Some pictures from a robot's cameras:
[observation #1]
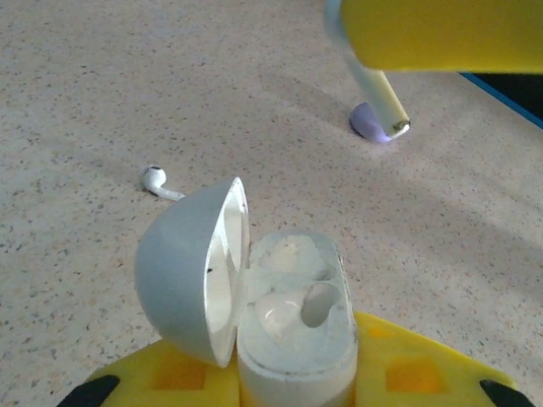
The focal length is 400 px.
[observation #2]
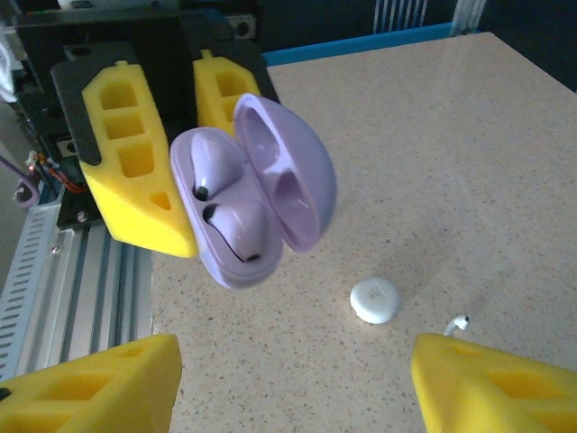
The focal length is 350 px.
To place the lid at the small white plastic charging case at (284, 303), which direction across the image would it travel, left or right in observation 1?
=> Right
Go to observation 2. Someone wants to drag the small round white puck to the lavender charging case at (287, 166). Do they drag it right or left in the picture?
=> Left
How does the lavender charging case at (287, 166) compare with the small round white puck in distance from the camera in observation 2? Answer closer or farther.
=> Closer
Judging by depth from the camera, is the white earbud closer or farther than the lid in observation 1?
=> Farther
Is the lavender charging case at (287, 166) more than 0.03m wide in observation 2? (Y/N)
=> Y
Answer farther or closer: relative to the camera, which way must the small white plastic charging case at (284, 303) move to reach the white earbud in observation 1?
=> Farther
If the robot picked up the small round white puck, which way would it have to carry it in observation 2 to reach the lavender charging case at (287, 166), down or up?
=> Up
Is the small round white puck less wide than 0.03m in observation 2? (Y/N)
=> N
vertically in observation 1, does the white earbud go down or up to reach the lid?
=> Down
